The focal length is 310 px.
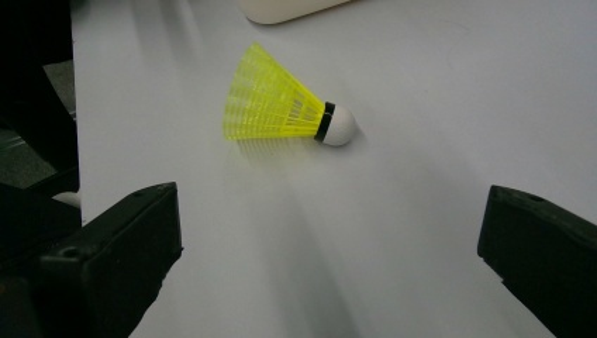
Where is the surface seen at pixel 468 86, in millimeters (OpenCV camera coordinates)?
(128, -62, 229)

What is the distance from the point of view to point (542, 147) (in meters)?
0.197

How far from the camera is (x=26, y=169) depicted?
111.9 centimetres

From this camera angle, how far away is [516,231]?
7.4 cm

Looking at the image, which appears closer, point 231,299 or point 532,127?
point 231,299

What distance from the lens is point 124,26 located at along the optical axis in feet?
1.004

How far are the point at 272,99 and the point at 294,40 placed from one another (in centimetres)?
11.7

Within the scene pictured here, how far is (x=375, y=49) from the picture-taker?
259 millimetres

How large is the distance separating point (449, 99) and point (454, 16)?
0.333ft

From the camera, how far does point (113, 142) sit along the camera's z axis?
9.14 inches

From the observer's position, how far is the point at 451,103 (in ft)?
0.729

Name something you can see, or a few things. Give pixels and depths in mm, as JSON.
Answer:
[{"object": "shuttlecock", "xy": [282, 109], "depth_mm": 187}]

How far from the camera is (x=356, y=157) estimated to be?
0.206 metres

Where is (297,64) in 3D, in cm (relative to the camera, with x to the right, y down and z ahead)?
(0.0, -8.8, 25.7)

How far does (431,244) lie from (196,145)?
0.169 m

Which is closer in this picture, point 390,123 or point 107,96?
point 390,123

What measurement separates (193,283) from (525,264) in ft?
0.521

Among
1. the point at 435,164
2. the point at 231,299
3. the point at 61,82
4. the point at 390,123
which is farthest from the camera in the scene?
the point at 61,82
